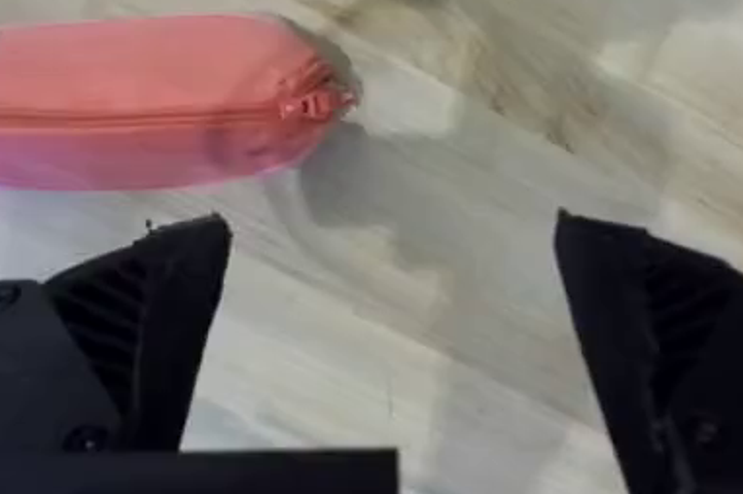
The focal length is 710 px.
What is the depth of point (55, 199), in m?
0.395
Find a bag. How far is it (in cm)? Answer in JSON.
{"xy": [166, 102], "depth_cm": 30.2}
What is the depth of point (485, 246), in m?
0.399
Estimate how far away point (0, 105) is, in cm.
30.0
